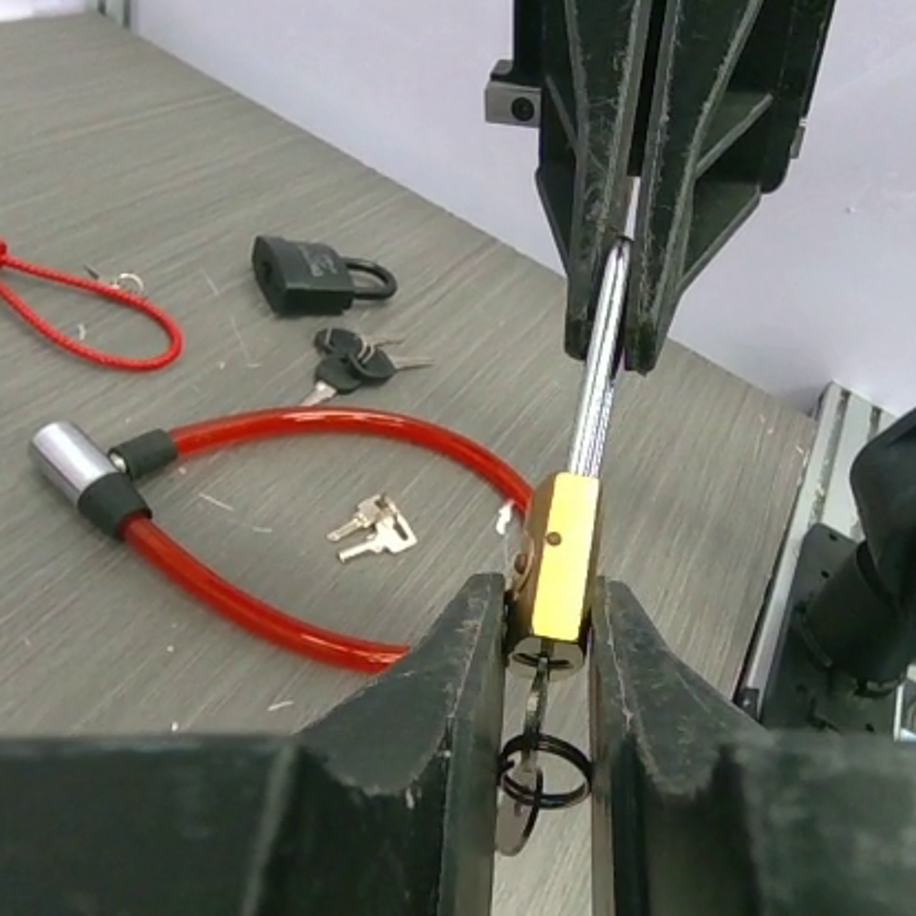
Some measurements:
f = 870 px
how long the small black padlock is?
around 8.8 cm

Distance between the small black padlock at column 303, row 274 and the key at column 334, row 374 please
Looks like 7.2 cm.

